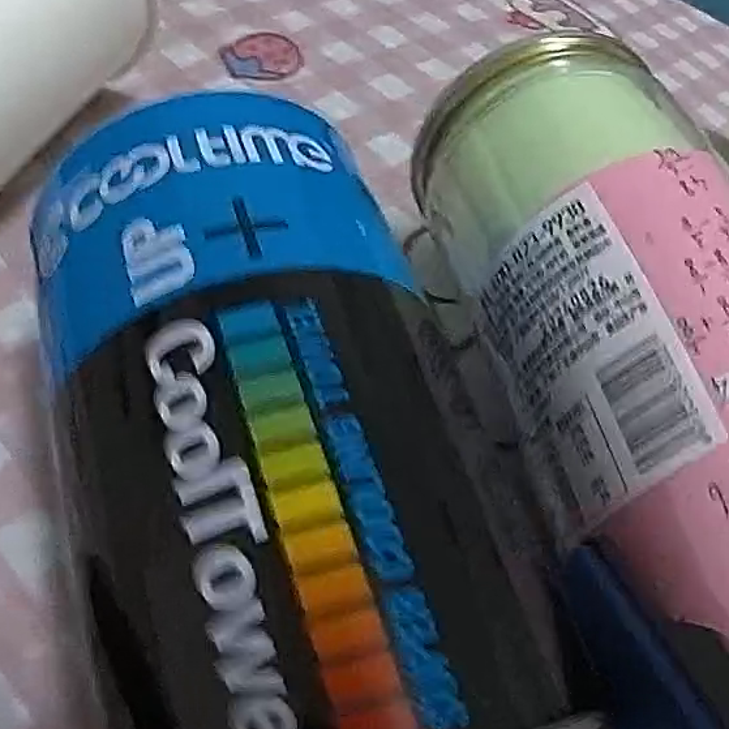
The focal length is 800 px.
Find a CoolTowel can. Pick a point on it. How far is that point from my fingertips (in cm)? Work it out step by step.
Where the fingertips would meet: pixel (256, 531), depth ~ 13.1 cm
CoolTowel can: pixel (257, 462), depth ~ 8.9 cm
Ahead = object depth - fingertip depth = 8.9 - 13.1 = -4.2 cm
Right of the fingertips ~ 0.0 cm
Down from the fingertips ~ -1.9 cm
Straight-line distance = sqrt(ahead**2 + right**2 + down**2) = sqrt((-4.2)**2 + 0.0**2 + (-1.9)**2) = 4.6 cm
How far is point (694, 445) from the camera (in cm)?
10.4
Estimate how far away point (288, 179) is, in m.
0.12
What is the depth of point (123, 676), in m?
0.09
